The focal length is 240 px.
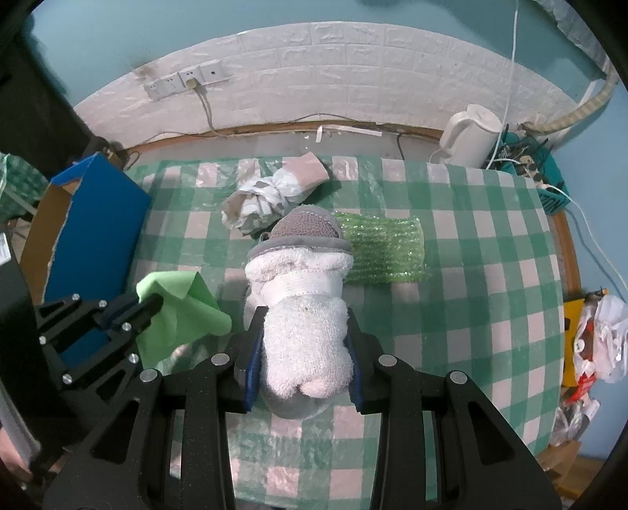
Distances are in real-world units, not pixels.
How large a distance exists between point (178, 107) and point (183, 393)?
100.5 centimetres

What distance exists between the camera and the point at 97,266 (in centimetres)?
20.2

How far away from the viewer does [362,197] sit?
26.8cm

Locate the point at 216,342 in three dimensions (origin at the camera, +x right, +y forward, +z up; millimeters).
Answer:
(-92, 232, -93)

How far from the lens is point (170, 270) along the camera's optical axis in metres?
0.257

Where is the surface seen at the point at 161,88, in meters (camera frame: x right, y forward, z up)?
(-0.524, 0.620, 0.608)

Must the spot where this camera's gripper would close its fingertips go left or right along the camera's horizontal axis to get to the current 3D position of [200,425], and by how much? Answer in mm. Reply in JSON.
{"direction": "left", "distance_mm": 29}

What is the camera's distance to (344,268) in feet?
0.404

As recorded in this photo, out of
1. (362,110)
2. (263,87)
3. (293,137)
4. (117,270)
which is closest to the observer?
(117,270)

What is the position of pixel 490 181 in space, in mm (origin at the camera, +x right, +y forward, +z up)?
(253, 247, 98)

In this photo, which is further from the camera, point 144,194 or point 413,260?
point 144,194

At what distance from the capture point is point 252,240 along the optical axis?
0.269 metres

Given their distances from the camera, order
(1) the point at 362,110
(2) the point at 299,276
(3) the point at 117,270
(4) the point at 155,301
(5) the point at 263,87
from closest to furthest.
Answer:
(2) the point at 299,276, (4) the point at 155,301, (3) the point at 117,270, (5) the point at 263,87, (1) the point at 362,110

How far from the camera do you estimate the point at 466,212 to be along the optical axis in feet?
0.819

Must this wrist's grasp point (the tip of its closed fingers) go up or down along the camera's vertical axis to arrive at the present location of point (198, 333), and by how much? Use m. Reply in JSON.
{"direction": "down", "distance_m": 0.036}

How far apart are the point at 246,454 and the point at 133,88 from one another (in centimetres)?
110.9

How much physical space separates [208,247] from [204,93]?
0.732 metres

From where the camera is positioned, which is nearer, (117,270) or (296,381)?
(296,381)

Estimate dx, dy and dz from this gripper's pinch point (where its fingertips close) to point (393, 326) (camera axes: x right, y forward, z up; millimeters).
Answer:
(90, 98, -37)

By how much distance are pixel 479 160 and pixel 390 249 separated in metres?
0.620

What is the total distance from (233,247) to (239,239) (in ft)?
0.036

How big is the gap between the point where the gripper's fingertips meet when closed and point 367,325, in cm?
12.5

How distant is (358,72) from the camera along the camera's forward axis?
0.567 meters

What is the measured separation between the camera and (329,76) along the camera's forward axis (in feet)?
1.960

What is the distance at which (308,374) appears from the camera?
0.079 metres

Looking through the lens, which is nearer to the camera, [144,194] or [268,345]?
[268,345]

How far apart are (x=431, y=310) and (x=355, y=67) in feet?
2.286
